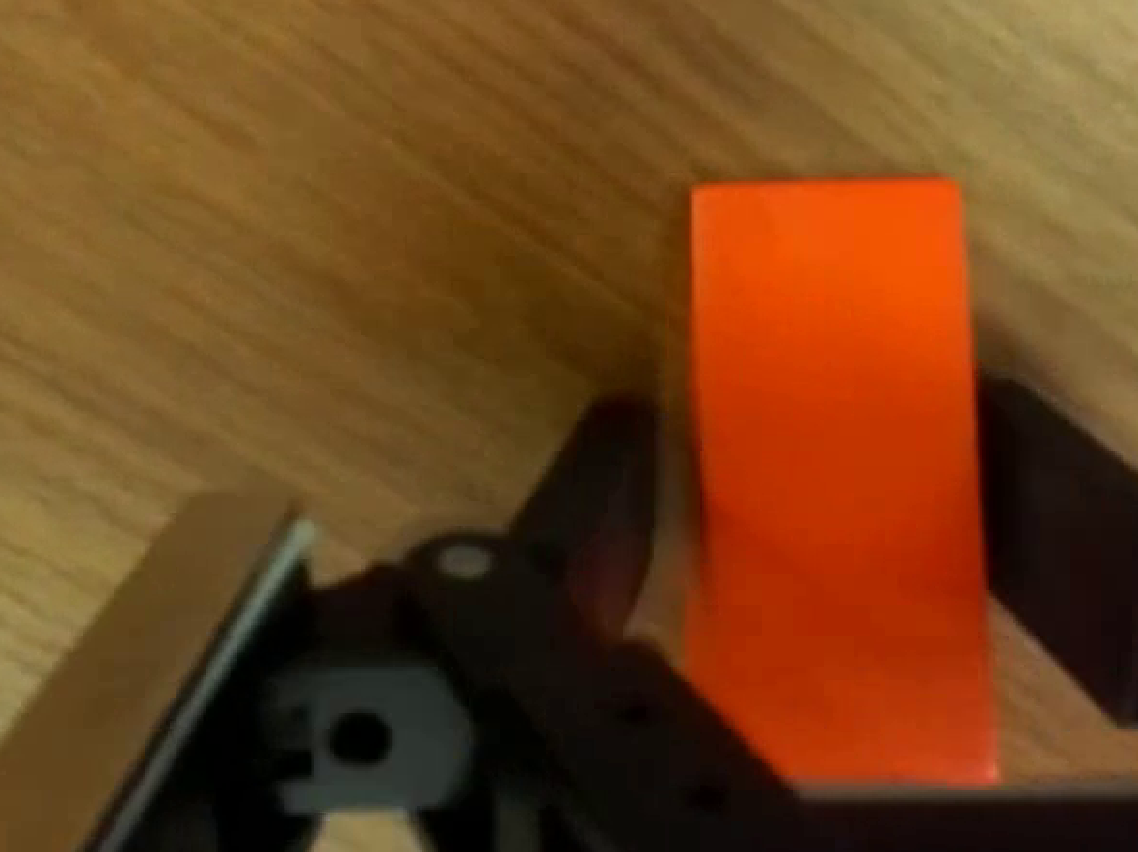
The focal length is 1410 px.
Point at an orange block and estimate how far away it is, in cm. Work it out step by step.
Pixel: (839, 390)
Edge pixels: (699, 488), (978, 479)
Apparent size = √((978 - 699)² + (488 - 479)²) = 279 px
Real size ≈ 3.0 cm
Distance from the camera = focal length × real size / apparent size = 1410 × 3.0 / 279 = 15.2 cm
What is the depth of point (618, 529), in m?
0.14
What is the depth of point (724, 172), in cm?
15.6
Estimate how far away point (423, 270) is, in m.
0.16
